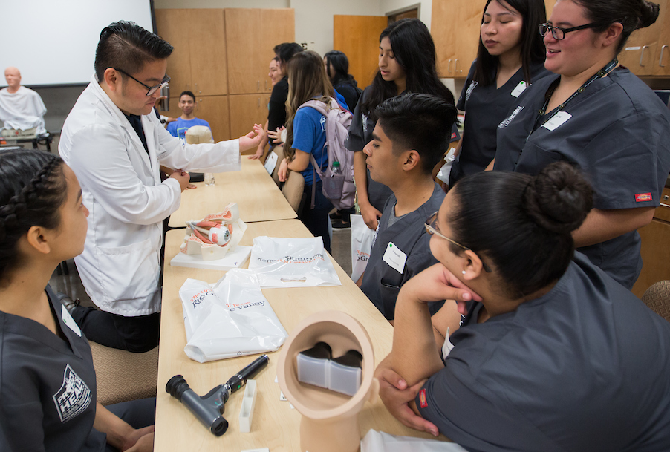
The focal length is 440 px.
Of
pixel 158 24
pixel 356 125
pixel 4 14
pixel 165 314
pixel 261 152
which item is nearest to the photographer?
pixel 165 314

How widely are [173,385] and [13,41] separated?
5569 mm

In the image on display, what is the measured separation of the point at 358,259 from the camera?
1957mm

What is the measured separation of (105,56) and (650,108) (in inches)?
66.3

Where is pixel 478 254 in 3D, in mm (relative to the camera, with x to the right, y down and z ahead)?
(249, 51, 795)

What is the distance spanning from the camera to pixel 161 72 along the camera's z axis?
5.09 ft

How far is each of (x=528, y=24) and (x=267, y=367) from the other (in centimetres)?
157

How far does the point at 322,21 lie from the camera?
641 cm

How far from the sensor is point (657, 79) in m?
3.14

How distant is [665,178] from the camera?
1270 mm

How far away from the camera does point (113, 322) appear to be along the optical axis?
1572 mm

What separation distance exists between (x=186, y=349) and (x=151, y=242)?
0.63 meters

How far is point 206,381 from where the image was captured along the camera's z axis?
102 cm

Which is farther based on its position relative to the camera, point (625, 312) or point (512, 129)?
point (512, 129)

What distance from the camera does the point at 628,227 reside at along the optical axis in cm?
129

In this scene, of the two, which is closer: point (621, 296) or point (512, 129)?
point (621, 296)

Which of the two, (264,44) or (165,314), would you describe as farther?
(264,44)

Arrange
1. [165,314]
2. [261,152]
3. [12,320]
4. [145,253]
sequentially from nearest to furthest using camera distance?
[12,320] → [165,314] → [145,253] → [261,152]

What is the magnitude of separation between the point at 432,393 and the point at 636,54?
9.68 ft

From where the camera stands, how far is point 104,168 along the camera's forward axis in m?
1.40

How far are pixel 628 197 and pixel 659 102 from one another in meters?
0.27

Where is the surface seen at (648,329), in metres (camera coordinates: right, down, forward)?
(0.50, 0.17, 0.75)

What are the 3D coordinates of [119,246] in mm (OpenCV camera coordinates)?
(-794, 74, 1528)
